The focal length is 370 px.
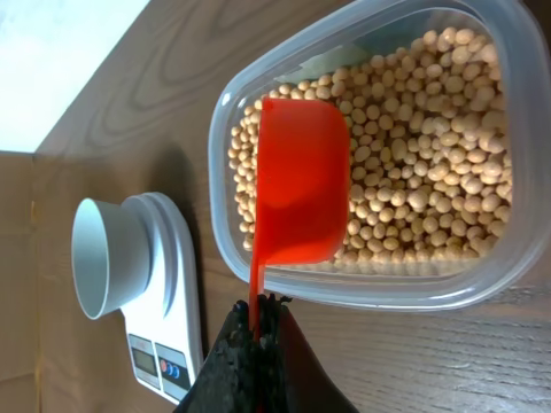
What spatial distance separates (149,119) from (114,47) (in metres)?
0.180

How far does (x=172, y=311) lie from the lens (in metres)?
0.361

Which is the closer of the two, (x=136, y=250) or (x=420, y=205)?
(x=420, y=205)

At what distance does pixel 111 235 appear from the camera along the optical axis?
0.327 m

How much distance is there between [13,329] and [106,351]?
0.571 m

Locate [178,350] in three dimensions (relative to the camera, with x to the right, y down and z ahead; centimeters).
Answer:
(-9.5, 14.0, 35.6)

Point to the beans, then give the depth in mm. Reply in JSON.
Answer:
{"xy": [425, 172], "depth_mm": 159}

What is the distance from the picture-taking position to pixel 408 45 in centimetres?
15.9

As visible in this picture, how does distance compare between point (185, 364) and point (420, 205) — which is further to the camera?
point (185, 364)

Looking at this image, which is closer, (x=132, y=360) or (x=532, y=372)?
(x=532, y=372)

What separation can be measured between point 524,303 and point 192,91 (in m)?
0.328

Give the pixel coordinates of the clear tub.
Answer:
(402, 293)

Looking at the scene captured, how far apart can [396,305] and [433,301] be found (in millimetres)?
17

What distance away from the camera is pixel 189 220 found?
0.382 meters

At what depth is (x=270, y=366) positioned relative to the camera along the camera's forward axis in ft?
0.227

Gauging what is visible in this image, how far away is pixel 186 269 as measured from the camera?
1.159 feet

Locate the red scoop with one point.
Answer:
(299, 172)

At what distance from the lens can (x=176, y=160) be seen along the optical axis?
15.87 inches

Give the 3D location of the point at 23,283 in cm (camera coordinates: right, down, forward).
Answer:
(-68.9, 21.2, 96.6)

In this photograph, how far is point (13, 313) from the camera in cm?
94.1
